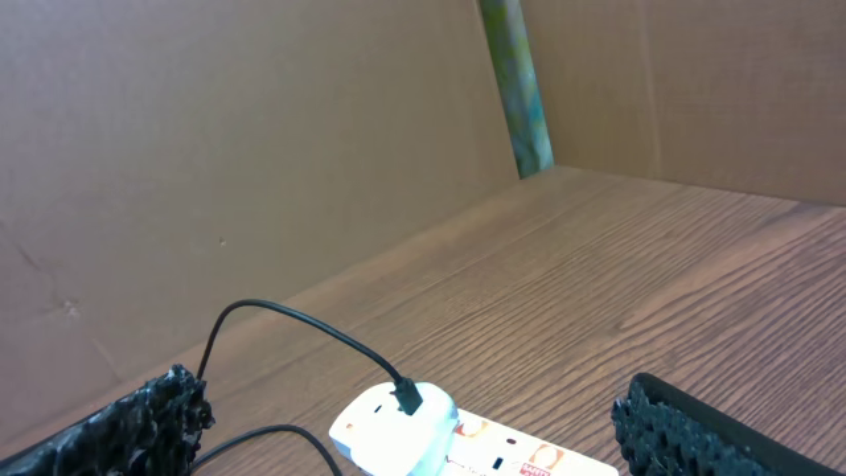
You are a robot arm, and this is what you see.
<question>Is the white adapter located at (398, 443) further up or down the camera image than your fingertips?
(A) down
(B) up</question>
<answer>A</answer>
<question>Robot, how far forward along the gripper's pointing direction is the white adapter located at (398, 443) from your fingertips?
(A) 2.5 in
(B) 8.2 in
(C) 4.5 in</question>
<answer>C</answer>
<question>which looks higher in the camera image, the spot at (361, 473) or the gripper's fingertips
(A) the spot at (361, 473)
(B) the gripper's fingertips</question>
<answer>B</answer>
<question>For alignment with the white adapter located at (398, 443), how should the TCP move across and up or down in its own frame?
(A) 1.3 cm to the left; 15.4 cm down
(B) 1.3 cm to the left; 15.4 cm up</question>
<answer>A</answer>
